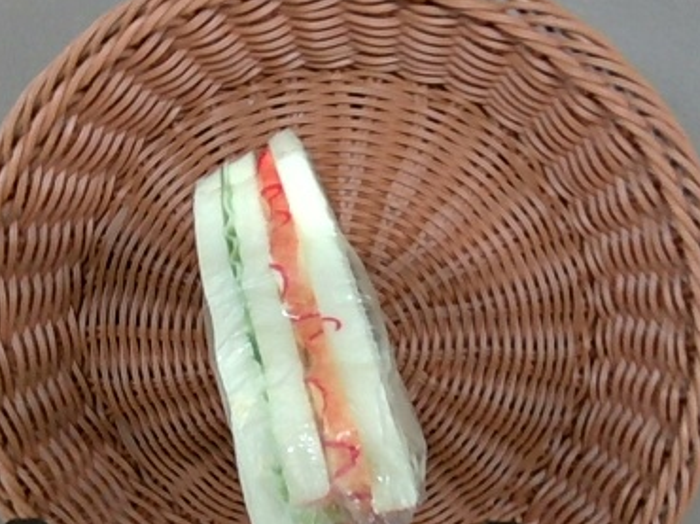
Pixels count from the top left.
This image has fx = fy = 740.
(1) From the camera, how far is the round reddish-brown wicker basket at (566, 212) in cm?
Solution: 30.7 centimetres
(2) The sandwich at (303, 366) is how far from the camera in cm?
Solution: 22.3 centimetres
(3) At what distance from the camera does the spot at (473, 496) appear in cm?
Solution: 32.5 centimetres
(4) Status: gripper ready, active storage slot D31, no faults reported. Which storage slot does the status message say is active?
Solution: Slot D31
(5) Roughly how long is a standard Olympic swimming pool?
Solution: A standard Olympic swimming pool is 50 metres long.
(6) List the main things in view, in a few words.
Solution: wrapped sandwich, wicker basket
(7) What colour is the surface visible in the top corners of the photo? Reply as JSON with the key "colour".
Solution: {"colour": "grey"}
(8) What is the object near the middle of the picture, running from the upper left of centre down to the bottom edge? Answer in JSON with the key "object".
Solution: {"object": "sandwich in clear plastic wrap"}
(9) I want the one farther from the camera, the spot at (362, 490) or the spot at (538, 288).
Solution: The spot at (538, 288)
